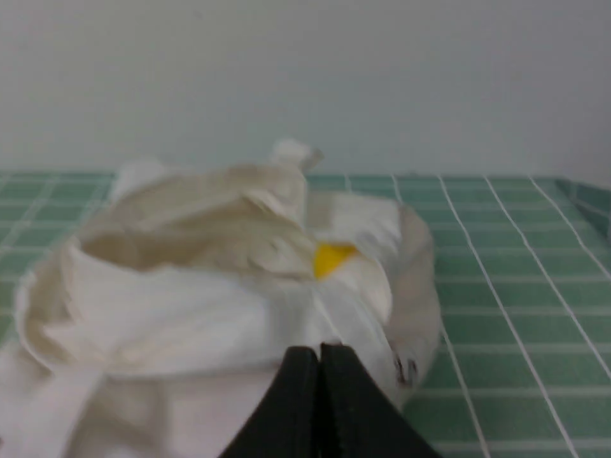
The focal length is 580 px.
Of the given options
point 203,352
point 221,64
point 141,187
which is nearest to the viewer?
point 203,352

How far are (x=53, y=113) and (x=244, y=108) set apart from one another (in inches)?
7.25

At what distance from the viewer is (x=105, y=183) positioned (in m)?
0.579

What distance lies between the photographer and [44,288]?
337mm

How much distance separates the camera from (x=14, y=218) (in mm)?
510

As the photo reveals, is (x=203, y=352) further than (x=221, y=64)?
No

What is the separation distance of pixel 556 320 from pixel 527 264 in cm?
7.1

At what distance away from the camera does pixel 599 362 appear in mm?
386

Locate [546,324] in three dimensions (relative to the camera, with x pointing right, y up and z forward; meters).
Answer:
(0.170, -0.068, 0.414)

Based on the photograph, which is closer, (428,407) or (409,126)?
(428,407)

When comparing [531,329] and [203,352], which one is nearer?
[203,352]

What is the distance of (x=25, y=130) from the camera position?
0.560 meters

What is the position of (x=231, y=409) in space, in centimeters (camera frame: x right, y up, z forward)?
(-3.6, -8.7, 27.6)

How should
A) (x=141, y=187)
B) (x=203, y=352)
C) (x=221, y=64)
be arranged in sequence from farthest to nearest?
1. (x=221, y=64)
2. (x=141, y=187)
3. (x=203, y=352)

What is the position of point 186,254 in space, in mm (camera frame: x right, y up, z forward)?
(-84, -18, 404)

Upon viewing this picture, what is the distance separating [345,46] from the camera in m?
0.528

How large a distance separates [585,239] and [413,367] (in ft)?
0.931

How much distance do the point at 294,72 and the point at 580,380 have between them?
1.143ft

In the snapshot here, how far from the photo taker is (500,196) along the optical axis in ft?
1.923

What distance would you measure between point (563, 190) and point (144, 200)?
1.499 feet

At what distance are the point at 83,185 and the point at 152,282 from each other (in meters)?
0.310

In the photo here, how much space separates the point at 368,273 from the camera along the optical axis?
323mm

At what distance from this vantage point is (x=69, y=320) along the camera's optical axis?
321mm
